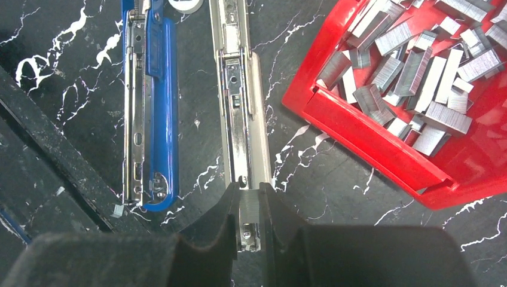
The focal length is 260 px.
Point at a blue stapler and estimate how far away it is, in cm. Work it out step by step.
Position in the image: (150, 146)
Endpoints: (124, 105), (177, 105)
Apparent size = 177 - 124 = 53 px
True size ≈ 3.8 cm
Distance from the camera = focal length * true size / apparent size = 260 * 3.8 / 53 = 18.6 cm
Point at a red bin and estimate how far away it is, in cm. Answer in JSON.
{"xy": [449, 179], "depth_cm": 14.6}
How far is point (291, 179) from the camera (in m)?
0.203
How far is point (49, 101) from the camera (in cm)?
22.3
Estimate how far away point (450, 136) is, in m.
0.176
